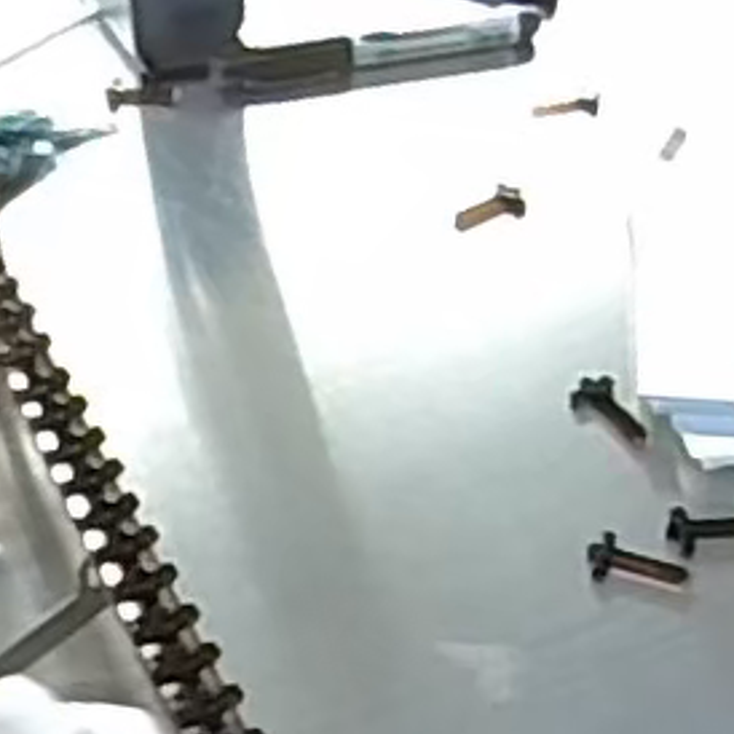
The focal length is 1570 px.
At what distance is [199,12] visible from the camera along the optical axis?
0.644 metres

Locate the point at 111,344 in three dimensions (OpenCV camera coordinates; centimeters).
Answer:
(-12.4, -1.1, 75.3)

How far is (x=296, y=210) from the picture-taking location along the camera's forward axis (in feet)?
2.335

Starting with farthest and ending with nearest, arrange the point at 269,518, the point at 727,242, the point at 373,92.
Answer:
the point at 269,518 → the point at 373,92 → the point at 727,242

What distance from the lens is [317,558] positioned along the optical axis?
74.0cm

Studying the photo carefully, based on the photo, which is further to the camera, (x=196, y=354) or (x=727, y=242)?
(x=196, y=354)

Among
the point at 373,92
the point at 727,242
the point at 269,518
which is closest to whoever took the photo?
the point at 727,242

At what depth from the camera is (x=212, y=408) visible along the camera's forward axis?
0.745m

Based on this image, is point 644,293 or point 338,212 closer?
point 644,293

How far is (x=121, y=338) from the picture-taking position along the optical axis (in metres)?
0.751

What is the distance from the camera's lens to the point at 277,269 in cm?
72.5

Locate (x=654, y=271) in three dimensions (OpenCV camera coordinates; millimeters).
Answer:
(110, -37, 605)

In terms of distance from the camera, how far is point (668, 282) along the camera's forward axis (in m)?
0.602

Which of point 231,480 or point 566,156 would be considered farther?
point 231,480

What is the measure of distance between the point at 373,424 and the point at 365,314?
0.168 feet

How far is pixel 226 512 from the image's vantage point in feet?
2.458

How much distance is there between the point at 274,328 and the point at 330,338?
0.030 metres

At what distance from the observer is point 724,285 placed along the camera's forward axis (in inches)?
23.20

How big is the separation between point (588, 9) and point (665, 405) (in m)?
0.236

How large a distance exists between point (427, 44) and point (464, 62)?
2.2cm

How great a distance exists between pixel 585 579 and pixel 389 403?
241 millimetres

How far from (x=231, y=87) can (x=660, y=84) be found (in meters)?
0.176

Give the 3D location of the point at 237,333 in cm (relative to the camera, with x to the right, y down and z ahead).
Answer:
(-6.1, -1.6, 73.7)
